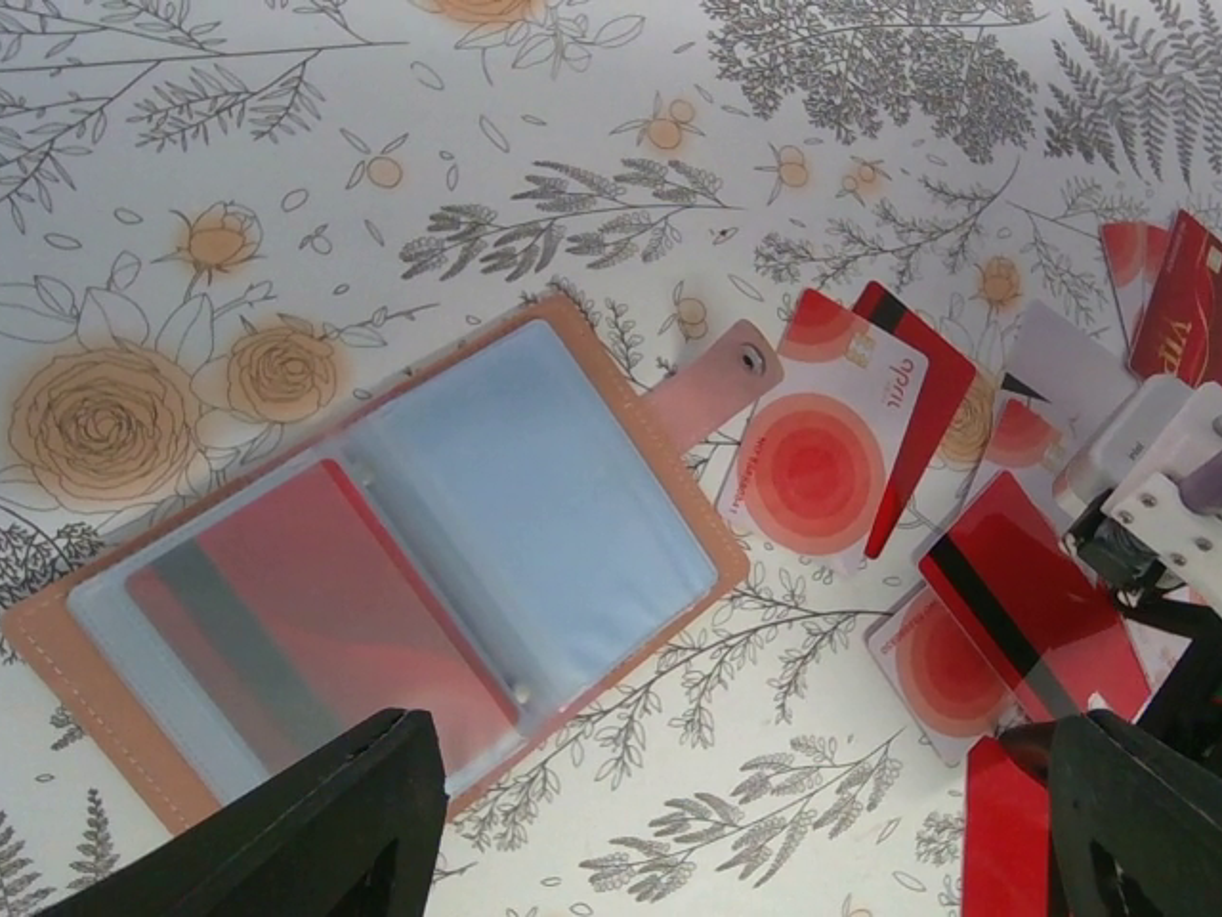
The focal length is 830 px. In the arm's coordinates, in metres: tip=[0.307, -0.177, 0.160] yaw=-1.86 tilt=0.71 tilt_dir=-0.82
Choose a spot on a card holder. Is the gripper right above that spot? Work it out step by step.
Card holder: at (447, 568)
Where the gripper would land: (546, 662)
Offset right in the picture ≈ -0.027 m
Offset up in the picture ≈ 0.025 m
Picture right, in the arm's axes = (cos(yaw), sin(yaw)) = (cos(-1.86), sin(-1.86)) = (-0.285, -0.958)
Picture up, in the arm's axes = (-sin(yaw), cos(yaw)) = (0.958, -0.285)
Move = offset right * picture right + offset up * picture up = -0.027 * (-0.285, -0.958) + 0.025 * (0.958, -0.285) = (0.032, 0.019) m
Goal = tip + move = (0.307, -0.177) + (0.032, 0.019) = (0.339, -0.158) m
Length of the move = sqrt(0.032^2 + 0.019^2) = 0.037 m
Lined up (within 0.02 m)? 0.037 >= 0.02, so no
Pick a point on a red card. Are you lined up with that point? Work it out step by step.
Red card: at (1194, 319)
Where the gripper would land: (546, 662)
Offset right in the picture ≈ 0.272 m
Offset up in the picture ≈ 0.131 m
Picture right, in the arm's axes = (cos(yaw), sin(yaw)) = (cos(-1.86), sin(-1.86)) = (-0.285, -0.958)
Picture up, in the arm's axes = (-sin(yaw), cos(yaw)) = (0.958, -0.285)
Move = offset right * picture right + offset up * picture up = 0.272 * (-0.285, -0.958) + 0.131 * (0.958, -0.285) = (0.048, -0.298) m
Goal = tip + move = (0.307, -0.177) + (0.048, -0.298) = (0.355, -0.475) m
Length of the move = sqrt(0.048^2 + (-0.298)^2) = 0.302 m
Lined up (within 0.02 m)? 0.302 >= 0.02, so no
